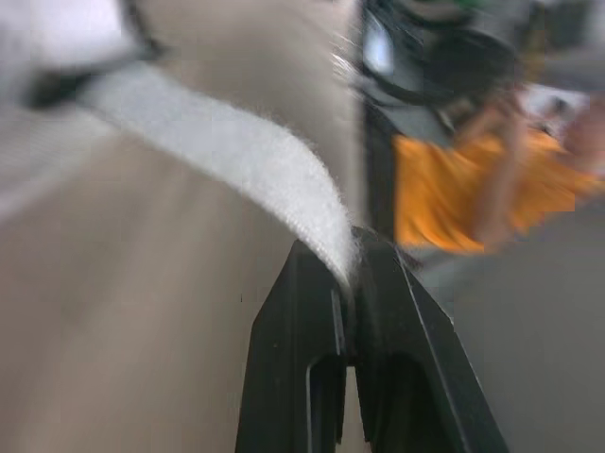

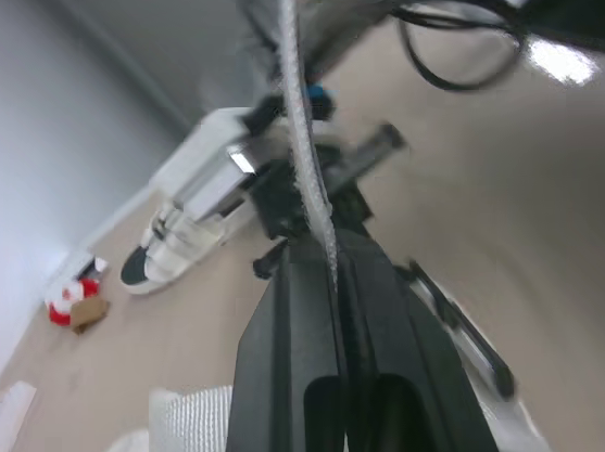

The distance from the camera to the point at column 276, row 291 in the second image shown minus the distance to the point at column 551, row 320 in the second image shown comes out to -10.8 cm.
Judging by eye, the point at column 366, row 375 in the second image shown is 6.2 cm from the camera.
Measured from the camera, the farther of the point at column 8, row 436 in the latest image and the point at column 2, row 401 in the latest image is the point at column 2, row 401 in the latest image.
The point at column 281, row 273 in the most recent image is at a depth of 7.4 cm.
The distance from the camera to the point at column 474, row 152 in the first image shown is 96.4 cm.
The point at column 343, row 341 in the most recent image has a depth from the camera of 6.6 cm.
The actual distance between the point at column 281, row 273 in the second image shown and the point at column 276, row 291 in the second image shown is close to 0.4 cm.
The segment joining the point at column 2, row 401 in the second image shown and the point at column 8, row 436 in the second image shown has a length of 11.1 cm.
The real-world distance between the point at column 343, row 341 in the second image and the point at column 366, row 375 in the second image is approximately 0.6 cm.
